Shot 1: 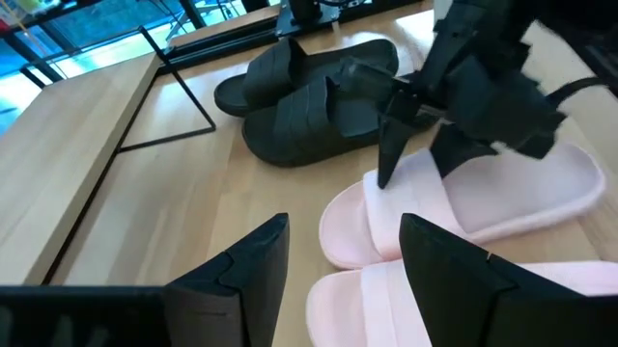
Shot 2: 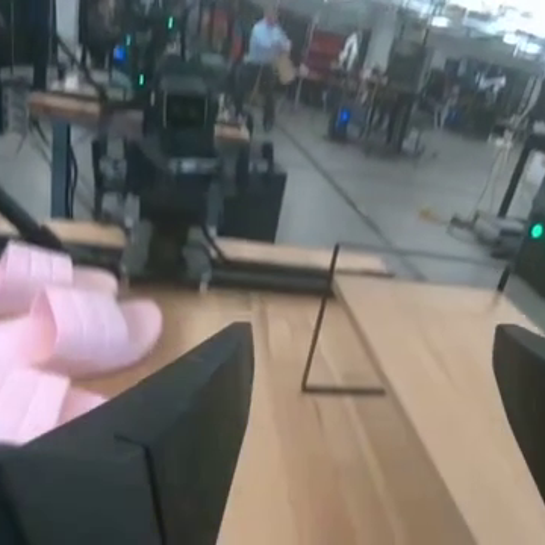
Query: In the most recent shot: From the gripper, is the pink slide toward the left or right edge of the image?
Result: Left.
